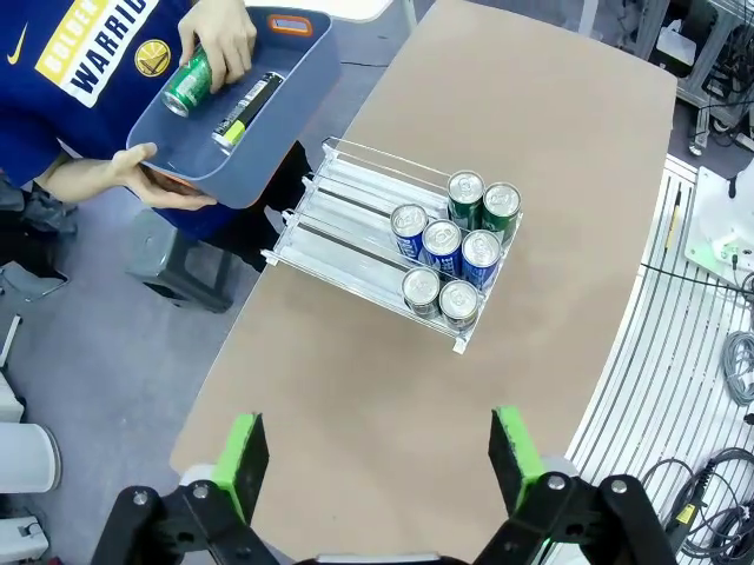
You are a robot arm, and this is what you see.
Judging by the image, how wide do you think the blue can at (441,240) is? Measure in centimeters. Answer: 4.6 centimeters.
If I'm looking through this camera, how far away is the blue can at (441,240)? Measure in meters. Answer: 0.550 meters.
